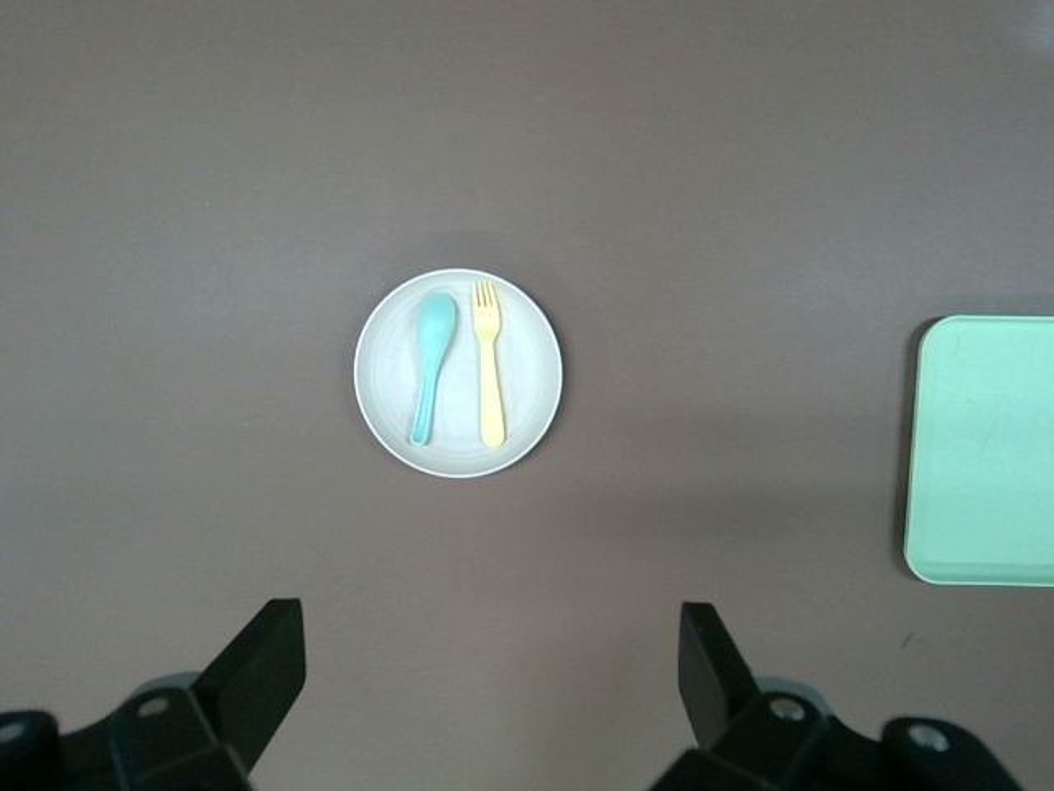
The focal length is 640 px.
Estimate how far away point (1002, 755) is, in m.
0.649
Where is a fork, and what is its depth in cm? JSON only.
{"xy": [485, 300], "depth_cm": 61.3}
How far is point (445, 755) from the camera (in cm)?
65.6
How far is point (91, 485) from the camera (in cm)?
63.6
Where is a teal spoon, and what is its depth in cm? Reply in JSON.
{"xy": [437, 312], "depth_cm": 61.0}
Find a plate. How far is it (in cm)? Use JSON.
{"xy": [524, 346], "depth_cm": 61.9}
